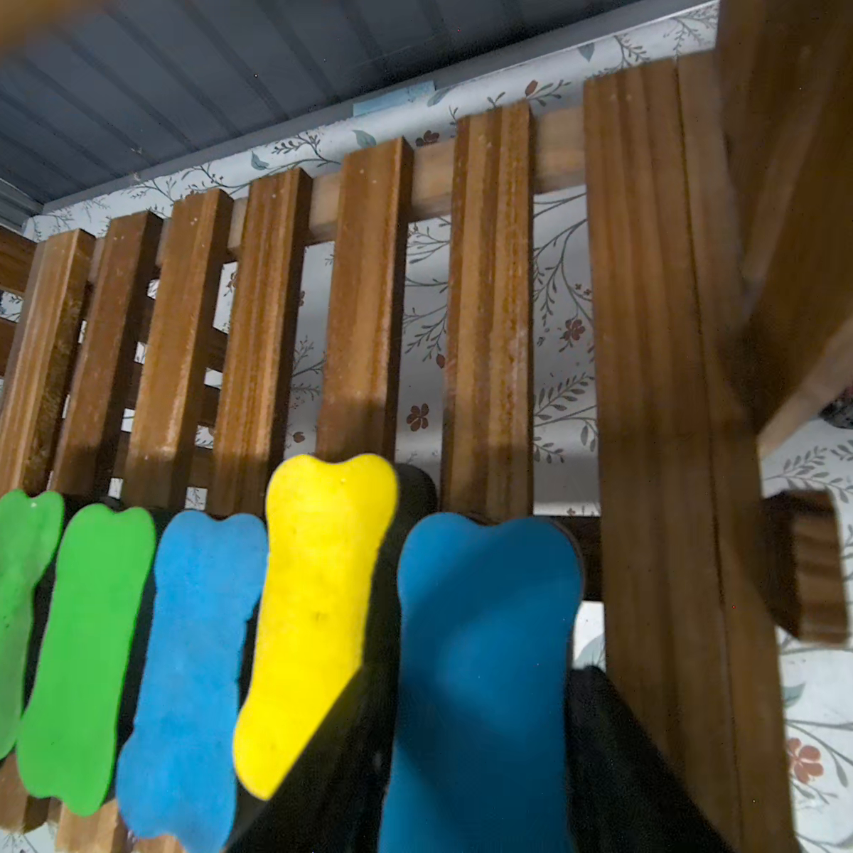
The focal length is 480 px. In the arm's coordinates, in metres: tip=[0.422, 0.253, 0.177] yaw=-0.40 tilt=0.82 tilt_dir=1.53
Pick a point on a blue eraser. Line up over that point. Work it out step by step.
Blue eraser: pixel (484, 649)
Spot straight below the gripper: (484, 691)
Offset right in the image ~ 0.004 m
Offset up in the image ~ 0.008 m
Image right, in the arm's axes = (cos(yaw), sin(yaw)) = (cos(-0.40), sin(-0.40)) = (0.921, -0.389)
Image up, in the arm's axes = (-sin(yaw), cos(yaw)) = (0.389, 0.921)
Move = offset right * image right + offset up * image up = 0.004 * (0.921, -0.389) + 0.008 * (0.389, 0.921) = (0.007, 0.006) m
Target = tip + move = (0.422, 0.253) + (0.007, 0.006) = (0.429, 0.259) m
Length of the move = sqrt(0.007**2 + 0.006**2) = 0.009 m
Lined up before the move (within 0.02 m)? 0.009 < 0.02, so yes
